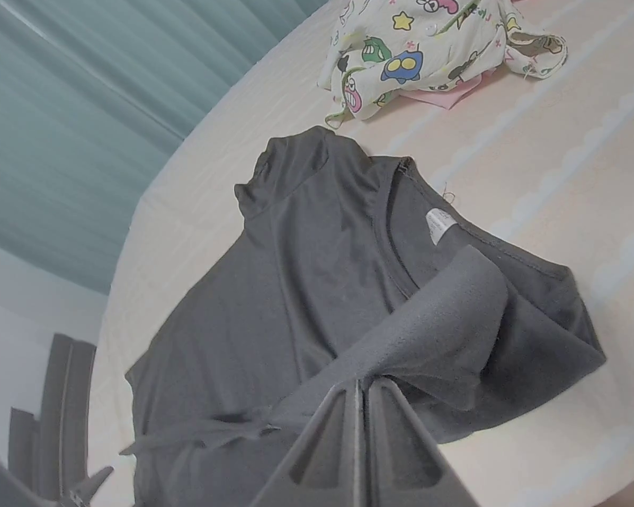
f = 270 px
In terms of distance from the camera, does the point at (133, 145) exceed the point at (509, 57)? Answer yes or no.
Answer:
Yes.
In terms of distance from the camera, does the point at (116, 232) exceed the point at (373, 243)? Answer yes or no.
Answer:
Yes.
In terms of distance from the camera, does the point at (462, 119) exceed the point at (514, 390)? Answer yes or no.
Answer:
Yes.
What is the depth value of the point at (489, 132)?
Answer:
~203 mm.
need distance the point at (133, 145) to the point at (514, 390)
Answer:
~1924 mm.
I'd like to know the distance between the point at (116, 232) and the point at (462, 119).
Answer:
~2270 mm.
